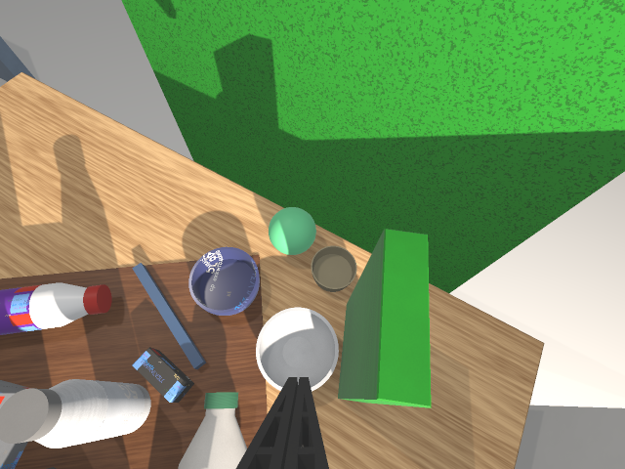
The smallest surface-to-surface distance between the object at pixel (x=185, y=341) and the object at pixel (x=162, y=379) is 0.4in.
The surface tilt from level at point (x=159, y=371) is 0°.
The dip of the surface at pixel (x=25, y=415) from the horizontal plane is 0°.
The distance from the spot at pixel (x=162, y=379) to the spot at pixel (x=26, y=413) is 4.7in.
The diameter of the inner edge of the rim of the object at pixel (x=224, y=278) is 2.8in.
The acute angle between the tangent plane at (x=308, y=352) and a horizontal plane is 3°.
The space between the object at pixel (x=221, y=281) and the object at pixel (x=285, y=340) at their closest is 1.2in.
